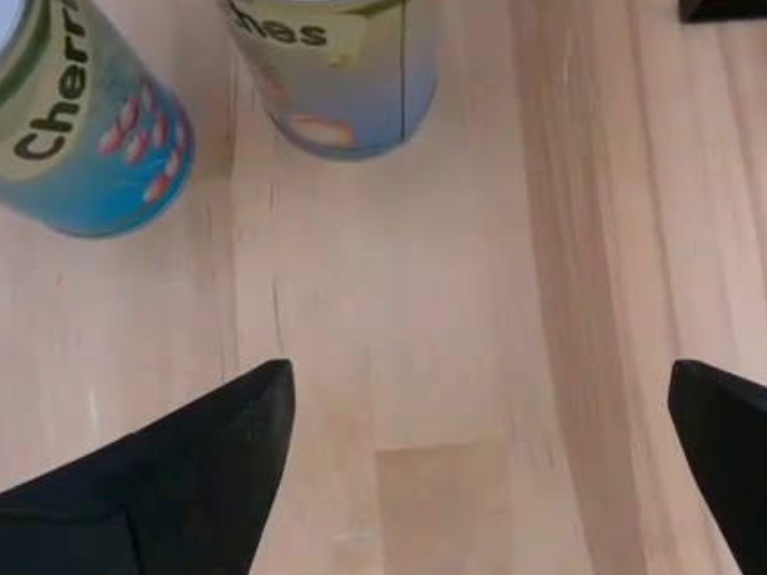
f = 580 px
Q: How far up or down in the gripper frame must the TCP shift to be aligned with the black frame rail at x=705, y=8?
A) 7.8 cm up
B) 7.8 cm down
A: A
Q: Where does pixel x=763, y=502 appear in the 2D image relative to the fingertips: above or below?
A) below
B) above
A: A
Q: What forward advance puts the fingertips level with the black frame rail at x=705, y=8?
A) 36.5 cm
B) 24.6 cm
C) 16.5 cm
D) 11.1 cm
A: C
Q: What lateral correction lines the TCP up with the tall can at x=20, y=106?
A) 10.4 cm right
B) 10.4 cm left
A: B
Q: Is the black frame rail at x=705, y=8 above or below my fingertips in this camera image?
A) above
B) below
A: A
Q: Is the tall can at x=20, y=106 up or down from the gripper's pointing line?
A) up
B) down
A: A
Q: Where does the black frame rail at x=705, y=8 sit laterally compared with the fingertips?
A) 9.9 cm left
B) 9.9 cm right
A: B
